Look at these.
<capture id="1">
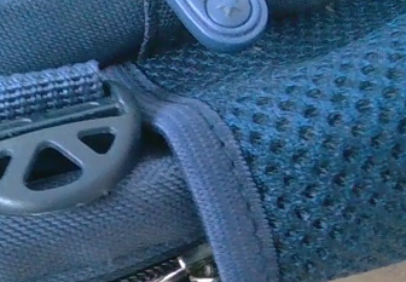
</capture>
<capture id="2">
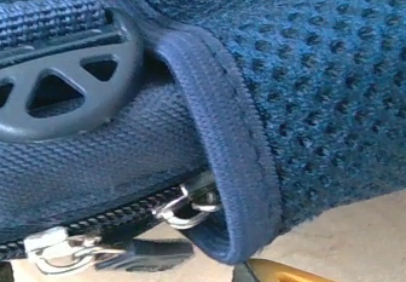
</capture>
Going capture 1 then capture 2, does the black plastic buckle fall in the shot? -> no
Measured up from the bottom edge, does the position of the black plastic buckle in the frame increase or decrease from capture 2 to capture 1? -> decrease
